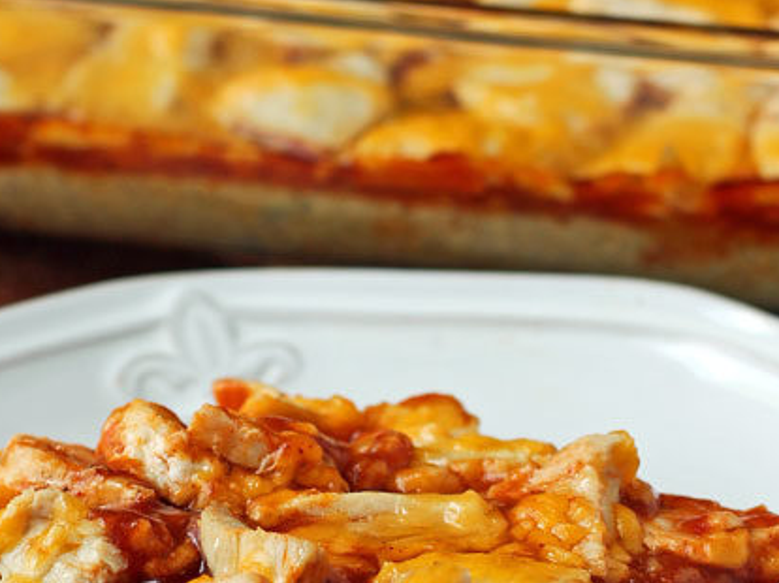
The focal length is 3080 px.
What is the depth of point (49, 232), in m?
0.609
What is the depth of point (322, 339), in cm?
52.5
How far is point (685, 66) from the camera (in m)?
0.564
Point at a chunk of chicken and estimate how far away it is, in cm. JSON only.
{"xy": [384, 521], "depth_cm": 42.6}
